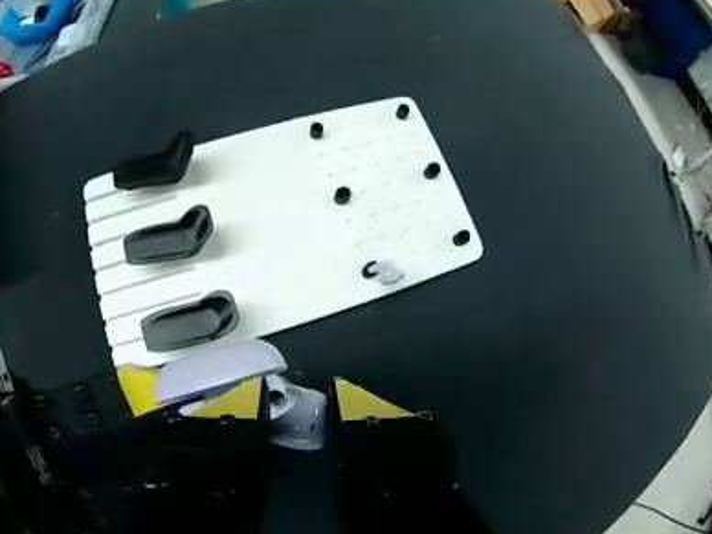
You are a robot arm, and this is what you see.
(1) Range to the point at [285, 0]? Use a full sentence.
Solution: Along the camera's viewing axis, the point at [285, 0] is 0.345 m out.
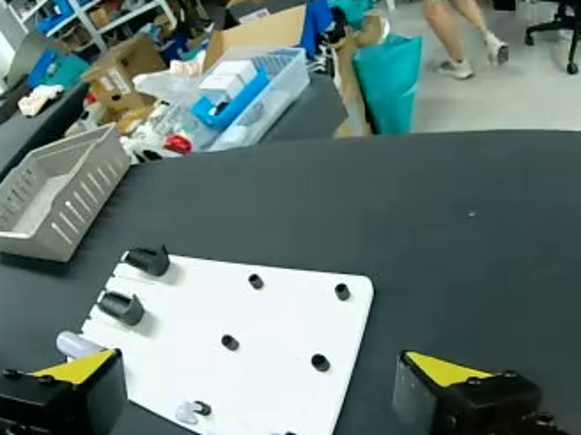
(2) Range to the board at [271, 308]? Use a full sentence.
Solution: Along the camera's viewing axis, the board at [271, 308] is 0.307 m out.
